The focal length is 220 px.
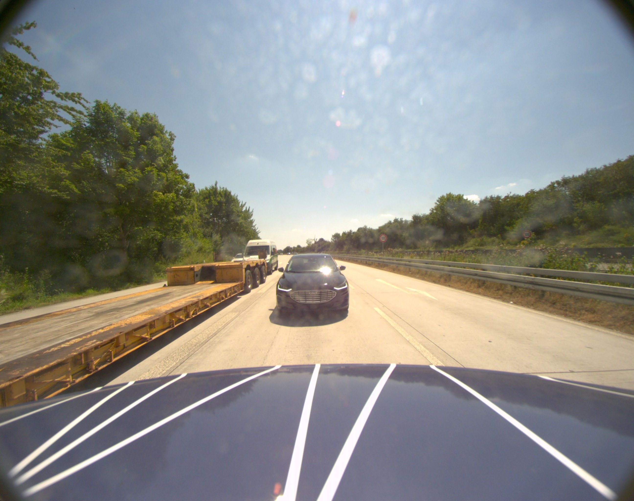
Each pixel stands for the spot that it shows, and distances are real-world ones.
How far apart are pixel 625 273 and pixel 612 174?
21347 millimetres

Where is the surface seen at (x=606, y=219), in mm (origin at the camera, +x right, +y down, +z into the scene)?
(24439, -2847, 18853)

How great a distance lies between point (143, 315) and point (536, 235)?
1238 inches

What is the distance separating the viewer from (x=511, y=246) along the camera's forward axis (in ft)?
77.6

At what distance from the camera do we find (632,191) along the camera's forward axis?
16.5 m

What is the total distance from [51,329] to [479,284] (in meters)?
11.3

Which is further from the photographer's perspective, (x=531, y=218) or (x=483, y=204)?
(x=483, y=204)

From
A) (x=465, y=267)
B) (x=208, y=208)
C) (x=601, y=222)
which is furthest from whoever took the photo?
(x=208, y=208)

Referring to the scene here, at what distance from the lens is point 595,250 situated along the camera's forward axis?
16.0m

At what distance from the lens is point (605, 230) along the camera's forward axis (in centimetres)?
1672

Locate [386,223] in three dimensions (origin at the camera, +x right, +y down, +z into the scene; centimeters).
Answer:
(1813, -784, 5940)

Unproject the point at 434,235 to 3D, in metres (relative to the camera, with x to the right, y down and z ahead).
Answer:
(20.92, -3.20, 39.97)

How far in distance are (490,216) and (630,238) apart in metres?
14.9

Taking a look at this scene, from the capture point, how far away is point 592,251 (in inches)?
637

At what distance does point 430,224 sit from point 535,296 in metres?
38.1

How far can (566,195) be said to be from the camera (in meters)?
19.9

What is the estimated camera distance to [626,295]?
490 cm

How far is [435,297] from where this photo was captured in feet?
24.4

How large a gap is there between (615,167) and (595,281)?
22690mm

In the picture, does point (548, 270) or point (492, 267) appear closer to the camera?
point (548, 270)

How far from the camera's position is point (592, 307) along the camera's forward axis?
5007 mm

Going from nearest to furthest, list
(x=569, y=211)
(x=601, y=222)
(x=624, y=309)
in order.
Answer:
(x=624, y=309), (x=601, y=222), (x=569, y=211)

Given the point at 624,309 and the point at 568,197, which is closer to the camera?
the point at 624,309
